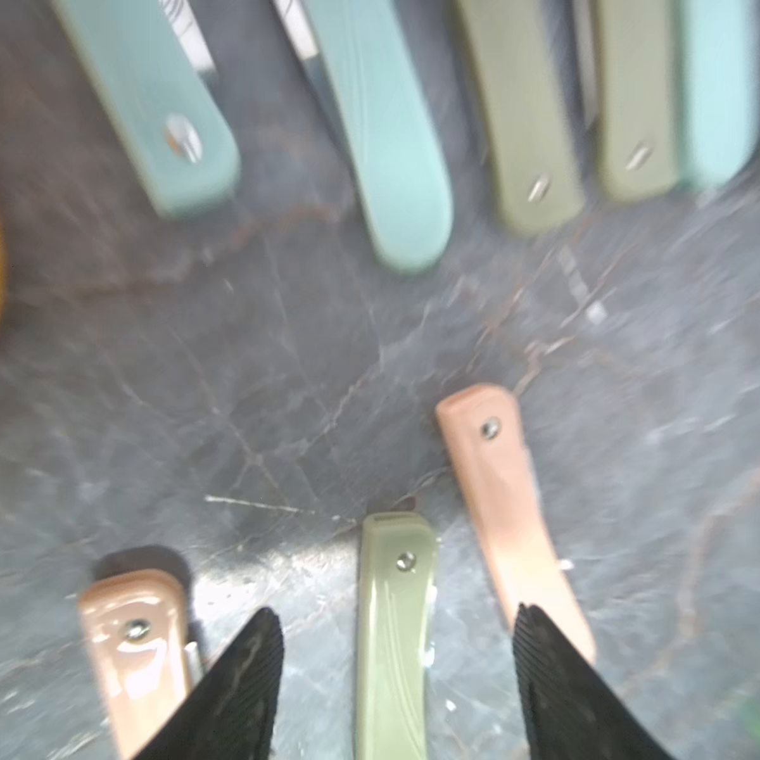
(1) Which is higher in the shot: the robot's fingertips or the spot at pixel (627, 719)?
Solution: The robot's fingertips
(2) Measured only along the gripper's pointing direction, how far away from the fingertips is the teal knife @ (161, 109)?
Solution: About 1.6 inches
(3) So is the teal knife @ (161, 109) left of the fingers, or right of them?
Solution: Left
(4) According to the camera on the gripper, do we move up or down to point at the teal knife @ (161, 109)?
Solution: Up
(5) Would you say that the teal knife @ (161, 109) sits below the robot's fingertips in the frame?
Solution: No
